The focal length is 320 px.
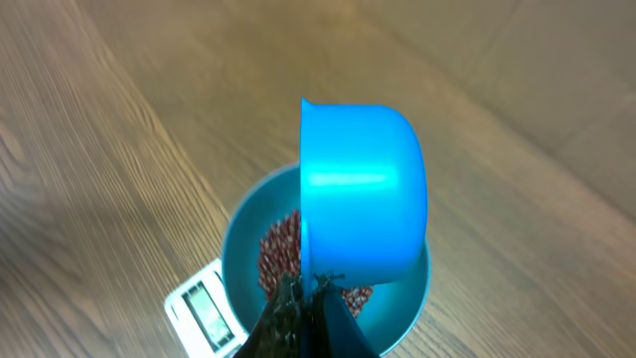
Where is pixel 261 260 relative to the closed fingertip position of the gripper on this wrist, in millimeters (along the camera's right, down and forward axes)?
(-50, 44, 211)

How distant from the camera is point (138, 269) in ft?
1.149

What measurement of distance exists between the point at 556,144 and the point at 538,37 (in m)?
0.139

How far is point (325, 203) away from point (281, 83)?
39.3 cm

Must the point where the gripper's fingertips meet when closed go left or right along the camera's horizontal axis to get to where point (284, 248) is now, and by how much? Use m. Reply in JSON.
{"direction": "left", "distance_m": 0.029}

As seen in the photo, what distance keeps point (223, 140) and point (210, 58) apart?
6.06 inches

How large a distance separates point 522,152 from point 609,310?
0.644ft

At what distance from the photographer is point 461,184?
0.401 metres

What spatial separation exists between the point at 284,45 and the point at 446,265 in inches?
15.35

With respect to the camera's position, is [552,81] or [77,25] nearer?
[552,81]

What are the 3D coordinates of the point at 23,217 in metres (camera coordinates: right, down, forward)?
(-0.344, 0.047, 0.376)

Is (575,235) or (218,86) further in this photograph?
(218,86)

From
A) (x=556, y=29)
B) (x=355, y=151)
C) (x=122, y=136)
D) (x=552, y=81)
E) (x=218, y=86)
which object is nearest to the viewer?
(x=355, y=151)

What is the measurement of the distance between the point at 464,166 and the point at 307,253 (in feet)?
1.207

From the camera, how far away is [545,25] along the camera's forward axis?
343mm

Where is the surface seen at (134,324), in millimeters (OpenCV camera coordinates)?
(-184, 150, 326)

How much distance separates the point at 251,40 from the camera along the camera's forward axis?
509 mm

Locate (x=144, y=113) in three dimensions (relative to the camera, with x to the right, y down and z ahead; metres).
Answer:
(-0.236, -0.088, 0.443)

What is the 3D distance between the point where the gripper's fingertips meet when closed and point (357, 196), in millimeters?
35

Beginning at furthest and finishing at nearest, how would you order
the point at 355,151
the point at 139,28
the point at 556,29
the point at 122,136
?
the point at 139,28, the point at 122,136, the point at 556,29, the point at 355,151

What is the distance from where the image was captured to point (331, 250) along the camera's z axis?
0.111m

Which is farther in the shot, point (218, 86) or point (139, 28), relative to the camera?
point (139, 28)

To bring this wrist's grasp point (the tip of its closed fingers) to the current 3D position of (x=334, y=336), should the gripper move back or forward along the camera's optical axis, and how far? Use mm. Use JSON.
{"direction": "back", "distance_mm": 34}

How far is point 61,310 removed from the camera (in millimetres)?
331

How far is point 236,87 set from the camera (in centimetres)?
46.6

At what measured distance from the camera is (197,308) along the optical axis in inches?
12.52

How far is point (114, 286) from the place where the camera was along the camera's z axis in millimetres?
342
